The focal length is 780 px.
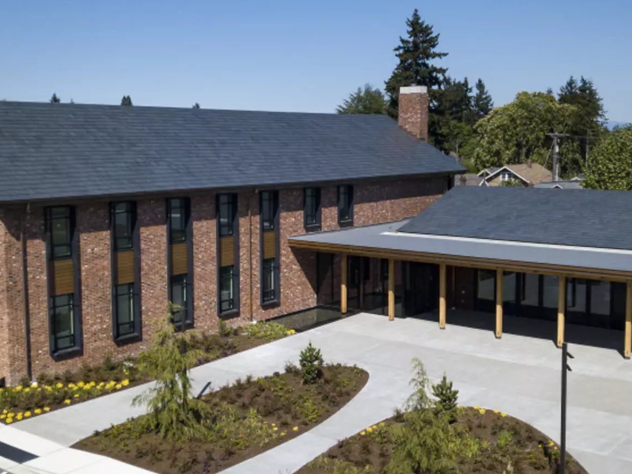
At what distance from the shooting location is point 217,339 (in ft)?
86.8

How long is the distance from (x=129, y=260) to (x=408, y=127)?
2096cm

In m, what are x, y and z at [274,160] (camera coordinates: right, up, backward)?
(-1.66, 3.04, -31.04)

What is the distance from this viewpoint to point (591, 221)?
29.0 metres

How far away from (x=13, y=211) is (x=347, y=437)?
11.0 m

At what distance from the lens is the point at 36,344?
22.1 metres

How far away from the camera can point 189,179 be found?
26.5 meters

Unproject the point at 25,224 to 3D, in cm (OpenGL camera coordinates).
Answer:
(-808, 36, -2167)

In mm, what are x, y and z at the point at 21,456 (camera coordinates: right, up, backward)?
(-6458, -4798, -16991)

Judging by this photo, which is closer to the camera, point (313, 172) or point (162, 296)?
point (162, 296)

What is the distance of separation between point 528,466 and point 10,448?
11357mm

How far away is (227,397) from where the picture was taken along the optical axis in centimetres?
2056

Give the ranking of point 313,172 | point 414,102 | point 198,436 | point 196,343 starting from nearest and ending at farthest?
point 198,436 < point 196,343 < point 313,172 < point 414,102

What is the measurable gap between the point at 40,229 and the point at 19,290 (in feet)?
5.97

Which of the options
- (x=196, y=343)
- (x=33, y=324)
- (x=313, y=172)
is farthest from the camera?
(x=313, y=172)

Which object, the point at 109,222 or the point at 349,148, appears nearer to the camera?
the point at 109,222

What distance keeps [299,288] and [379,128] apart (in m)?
12.5

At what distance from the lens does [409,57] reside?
71.9m

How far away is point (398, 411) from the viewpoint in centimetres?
1902

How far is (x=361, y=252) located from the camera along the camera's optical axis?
28.3 meters

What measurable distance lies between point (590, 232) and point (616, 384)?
796cm

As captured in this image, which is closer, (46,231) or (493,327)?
(46,231)

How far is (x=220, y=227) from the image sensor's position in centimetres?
2776
